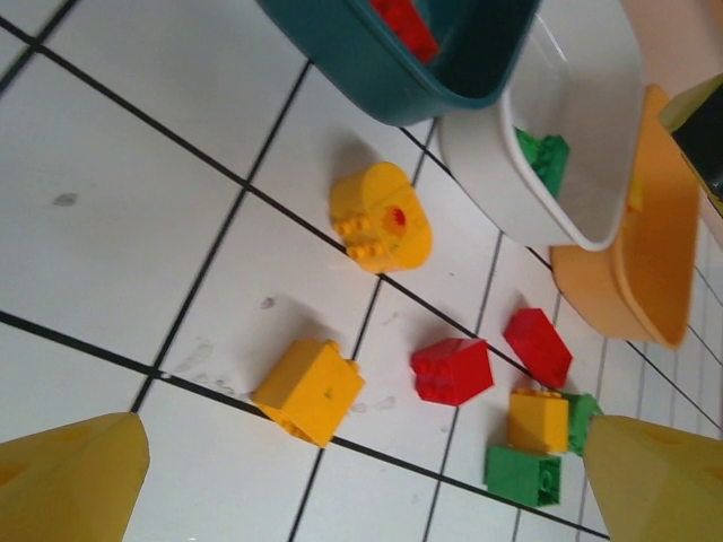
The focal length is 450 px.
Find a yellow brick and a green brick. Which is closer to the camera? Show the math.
Yellow brick: at (307, 390), depth ≈ 20.4 cm
Green brick: at (522, 474), depth ≈ 30.0 cm
Depths: 20.4 < 30.0
Answer: yellow brick
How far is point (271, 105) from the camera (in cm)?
24.1
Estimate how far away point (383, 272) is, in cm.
27.8
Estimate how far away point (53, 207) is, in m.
0.18
